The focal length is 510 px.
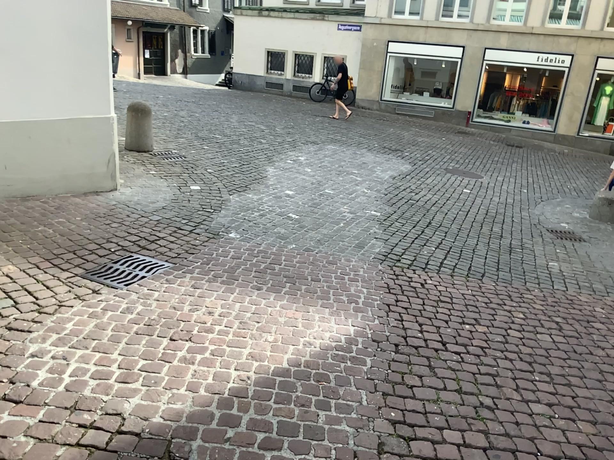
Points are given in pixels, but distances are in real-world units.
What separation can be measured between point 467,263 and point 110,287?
2953mm

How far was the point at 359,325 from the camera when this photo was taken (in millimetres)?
3098

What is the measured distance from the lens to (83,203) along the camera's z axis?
458 cm

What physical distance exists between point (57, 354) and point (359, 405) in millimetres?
1446

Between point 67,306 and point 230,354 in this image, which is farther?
point 67,306

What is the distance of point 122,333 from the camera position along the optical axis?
2.66 m

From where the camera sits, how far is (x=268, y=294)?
11.0 ft

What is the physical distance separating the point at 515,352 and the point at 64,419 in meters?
2.43

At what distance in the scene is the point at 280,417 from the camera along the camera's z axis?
2.17 metres

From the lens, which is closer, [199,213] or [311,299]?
[311,299]

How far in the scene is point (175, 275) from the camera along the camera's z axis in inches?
136

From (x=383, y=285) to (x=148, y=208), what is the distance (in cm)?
234

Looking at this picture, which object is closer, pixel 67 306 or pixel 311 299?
pixel 67 306

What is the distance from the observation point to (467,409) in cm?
241

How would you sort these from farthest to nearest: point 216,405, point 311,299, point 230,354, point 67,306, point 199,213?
point 199,213 → point 311,299 → point 67,306 → point 230,354 → point 216,405

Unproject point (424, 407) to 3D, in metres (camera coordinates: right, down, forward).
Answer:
(0.58, 0.83, 2.38)

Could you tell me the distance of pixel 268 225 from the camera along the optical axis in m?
4.77

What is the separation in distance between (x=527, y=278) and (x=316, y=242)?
1.83 meters

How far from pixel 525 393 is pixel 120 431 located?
196 centimetres

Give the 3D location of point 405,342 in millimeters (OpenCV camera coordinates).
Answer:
(604, 658, 2969)

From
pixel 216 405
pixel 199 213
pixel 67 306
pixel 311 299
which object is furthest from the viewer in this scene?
pixel 199 213

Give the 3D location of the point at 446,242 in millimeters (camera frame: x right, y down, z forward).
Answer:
(1387, 113, 4887)

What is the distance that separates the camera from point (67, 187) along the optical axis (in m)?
4.84
